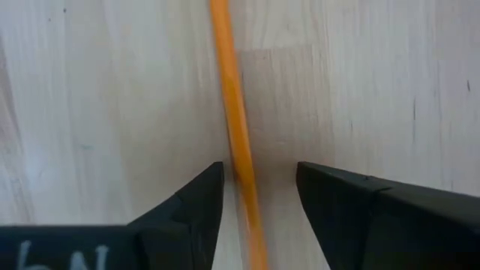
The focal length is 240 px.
### Check whether the end effector's approach axis comes within 50 mm of the pencil seen at [234, 112].
Yep

